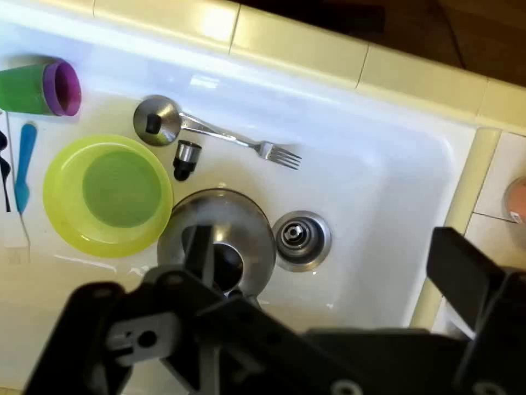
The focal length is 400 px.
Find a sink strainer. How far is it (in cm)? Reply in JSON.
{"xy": [299, 229], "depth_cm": 69.3}
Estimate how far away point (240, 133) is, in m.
0.643
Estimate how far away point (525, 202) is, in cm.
48.3
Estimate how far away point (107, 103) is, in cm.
59.8
